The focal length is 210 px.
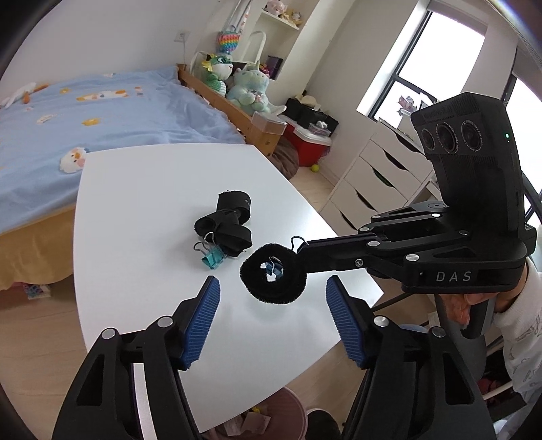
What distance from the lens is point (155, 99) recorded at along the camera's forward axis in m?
0.65

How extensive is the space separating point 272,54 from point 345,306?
1.78 meters

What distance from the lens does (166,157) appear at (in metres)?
0.29

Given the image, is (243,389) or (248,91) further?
(248,91)

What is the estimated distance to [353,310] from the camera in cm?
8.1

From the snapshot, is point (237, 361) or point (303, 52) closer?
point (237, 361)

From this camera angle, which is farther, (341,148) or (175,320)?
(341,148)

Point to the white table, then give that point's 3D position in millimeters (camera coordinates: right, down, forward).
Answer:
(136,190), at (-174, -50, 219)

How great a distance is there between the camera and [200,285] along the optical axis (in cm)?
17.8

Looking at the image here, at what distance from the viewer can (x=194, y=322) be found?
78mm

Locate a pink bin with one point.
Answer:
(268, 420)

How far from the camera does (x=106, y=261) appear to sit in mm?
147

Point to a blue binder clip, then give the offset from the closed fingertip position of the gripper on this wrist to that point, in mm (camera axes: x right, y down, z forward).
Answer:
(273, 267), offset (0, -13, -16)

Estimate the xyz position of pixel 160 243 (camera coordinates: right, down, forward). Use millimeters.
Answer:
(-114, 14, 188)

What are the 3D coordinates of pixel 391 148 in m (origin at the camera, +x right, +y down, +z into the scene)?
(0.521, -0.361, 0.767)

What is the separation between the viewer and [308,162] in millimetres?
1643

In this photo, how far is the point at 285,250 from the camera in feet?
0.38

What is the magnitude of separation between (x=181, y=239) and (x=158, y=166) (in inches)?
5.57

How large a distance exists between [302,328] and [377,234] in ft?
0.39

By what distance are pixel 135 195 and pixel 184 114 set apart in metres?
0.50
